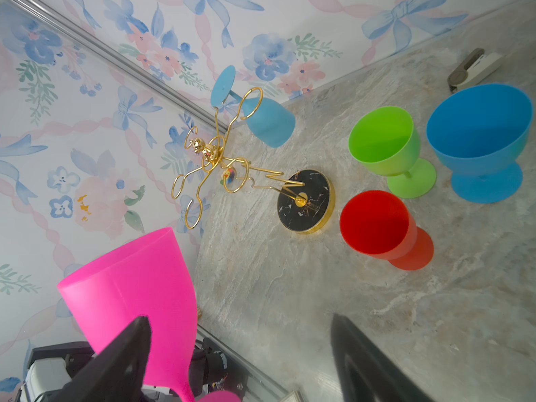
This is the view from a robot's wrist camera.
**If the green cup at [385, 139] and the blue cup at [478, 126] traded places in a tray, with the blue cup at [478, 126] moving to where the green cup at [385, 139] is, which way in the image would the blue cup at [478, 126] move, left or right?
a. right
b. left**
b.

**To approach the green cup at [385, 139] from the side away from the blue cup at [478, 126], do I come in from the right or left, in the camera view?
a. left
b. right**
a.

